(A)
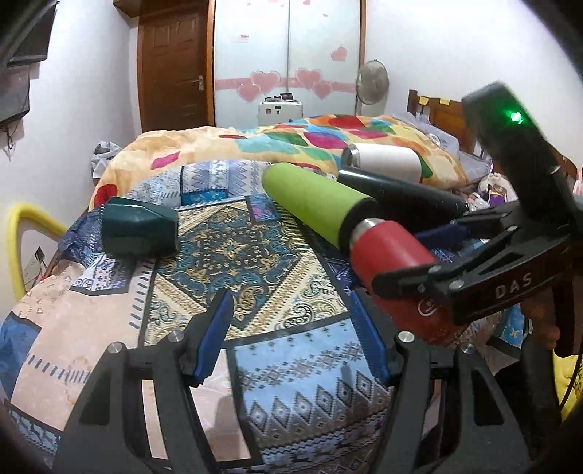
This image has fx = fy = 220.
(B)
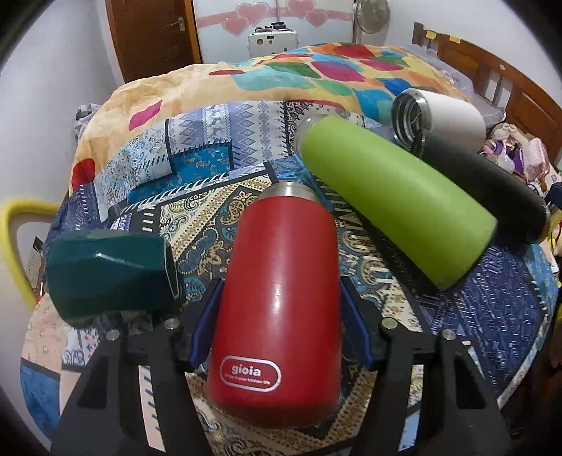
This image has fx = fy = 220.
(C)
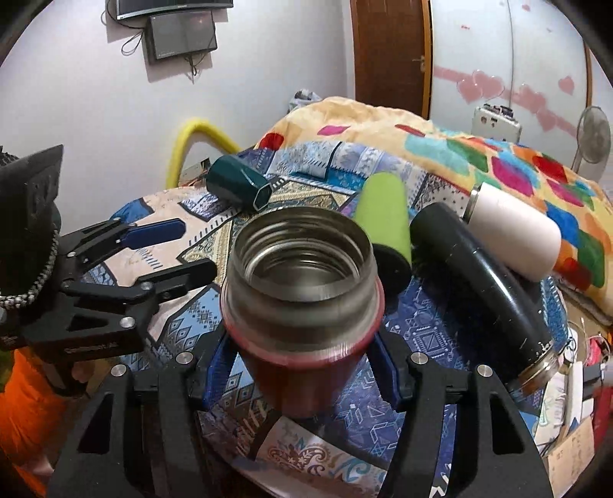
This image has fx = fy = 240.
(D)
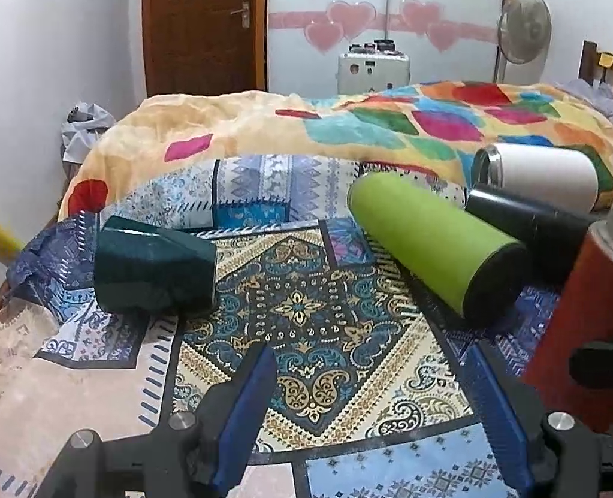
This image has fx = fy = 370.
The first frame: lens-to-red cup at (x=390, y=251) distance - 15.2 centimeters.
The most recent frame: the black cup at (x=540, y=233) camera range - 24.4 centimeters.
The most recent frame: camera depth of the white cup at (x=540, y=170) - 30.8 centimeters.
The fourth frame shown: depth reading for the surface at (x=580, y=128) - 77.8 centimeters.
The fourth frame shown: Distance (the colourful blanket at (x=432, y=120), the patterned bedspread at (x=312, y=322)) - 68.9 centimeters.
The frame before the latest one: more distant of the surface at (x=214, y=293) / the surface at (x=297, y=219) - The surface at (x=214, y=293).
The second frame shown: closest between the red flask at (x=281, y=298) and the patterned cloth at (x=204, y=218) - The red flask.
